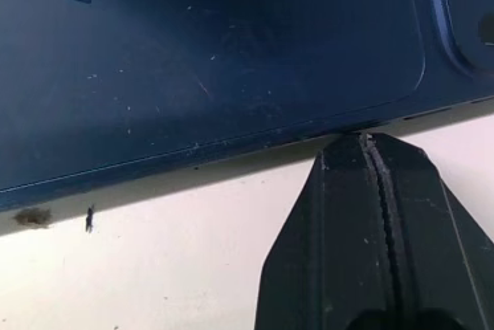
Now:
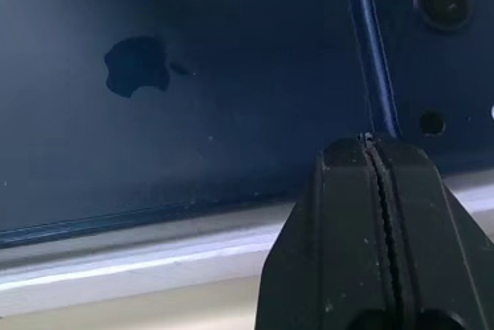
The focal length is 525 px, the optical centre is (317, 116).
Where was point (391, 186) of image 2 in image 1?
on the gripper
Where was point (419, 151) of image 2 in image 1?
on the gripper
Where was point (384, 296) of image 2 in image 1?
on the gripper
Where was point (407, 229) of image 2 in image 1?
on the gripper
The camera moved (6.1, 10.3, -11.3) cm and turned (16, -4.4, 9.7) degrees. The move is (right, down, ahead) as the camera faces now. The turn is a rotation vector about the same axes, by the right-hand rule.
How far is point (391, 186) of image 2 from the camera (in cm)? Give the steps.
Match in image 1: it moves with the camera, so can't triangulate
Estimated depth ≈ 7.3 cm
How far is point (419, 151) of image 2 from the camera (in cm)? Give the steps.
Match in image 1: it moves with the camera, so can't triangulate
Estimated depth ≈ 8.3 cm
